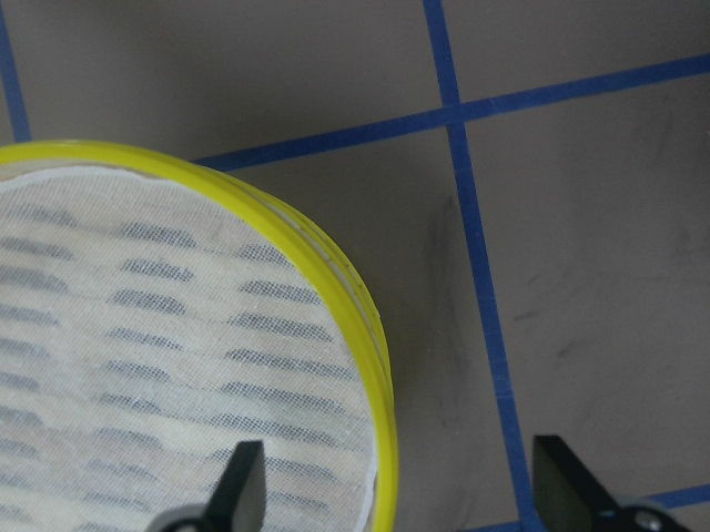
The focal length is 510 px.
Pixel (549, 166) is how far from the camera, in millimeters? Number only.
Answer: 283
How far back from the lens is pixel (665, 288), in millimeters? Number only.
Answer: 285
Is pixel (244, 36) or pixel (232, 364) the nearer one?
Answer: pixel (232, 364)
How far apart are pixel (312, 482) and pixel (549, 166) in real space, point to point, in millimeters? Number only.
Answer: 203
Does pixel (557, 233) fall at a range of less than 100 mm from the camera? (Y/N)
Answer: N.
Find the depth of pixel (312, 482). Answer in millimeters. Number only.
Answer: 206
